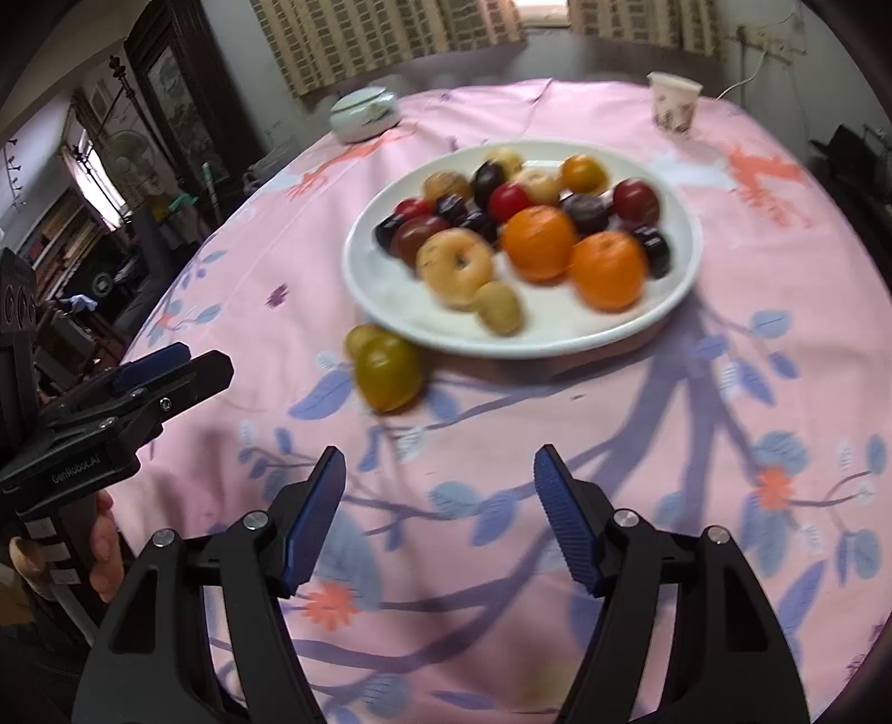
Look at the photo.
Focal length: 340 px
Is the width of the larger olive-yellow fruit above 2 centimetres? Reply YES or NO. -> YES
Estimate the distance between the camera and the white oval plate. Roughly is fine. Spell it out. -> eighteen centimetres
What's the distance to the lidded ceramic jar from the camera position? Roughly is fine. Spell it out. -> forty-seven centimetres
